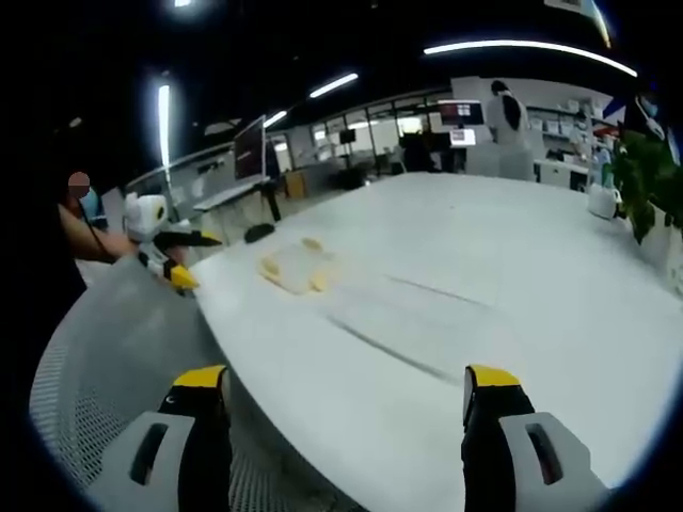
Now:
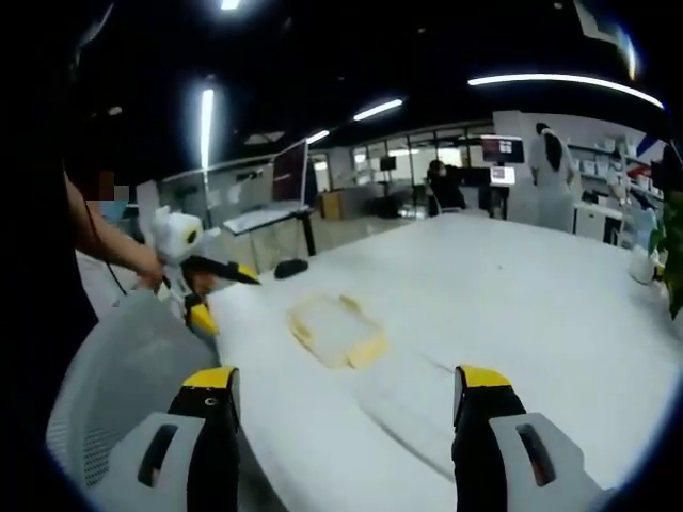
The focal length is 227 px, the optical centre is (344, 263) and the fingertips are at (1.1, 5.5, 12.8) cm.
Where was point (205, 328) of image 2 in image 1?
[185, 282]
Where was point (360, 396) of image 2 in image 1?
[326, 311]
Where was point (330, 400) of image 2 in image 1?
[300, 318]
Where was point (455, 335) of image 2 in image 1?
[412, 258]
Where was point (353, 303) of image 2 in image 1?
[316, 244]
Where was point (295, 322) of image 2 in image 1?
[263, 265]
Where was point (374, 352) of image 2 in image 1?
[337, 277]
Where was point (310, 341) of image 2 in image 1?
[278, 278]
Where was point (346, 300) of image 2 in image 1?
[308, 242]
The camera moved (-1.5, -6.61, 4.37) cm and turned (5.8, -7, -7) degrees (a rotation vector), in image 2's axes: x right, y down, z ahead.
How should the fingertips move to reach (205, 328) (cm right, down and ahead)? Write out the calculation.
Same point in image 1: (185, 282)
Lens distortion: too large to triangulate
Depth by eye ≈ 26.8 cm
Right of the camera ≈ -19.8 cm
Down from the camera ≈ 9.2 cm
Offset = (right, down, depth) - fingertips = (-19.8, 9.2, 26.8) - (1.1, 5.5, 12.8) = (-20.9, 3.7, 14.0) cm
Between the fingers? no
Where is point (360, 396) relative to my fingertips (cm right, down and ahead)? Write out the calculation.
Same point in image 1: (326, 311)
Lens distortion: too large to triangulate
Depth by eye ≈ 22.6 cm
Right of the camera ≈ 1.7 cm
Down from the camera ≈ 15.2 cm
Offset = (right, down, depth) - fingertips = (1.7, 15.2, 22.6) - (1.1, 5.5, 12.8) = (0.6, 9.7, 9.8) cm
Between the fingers? no
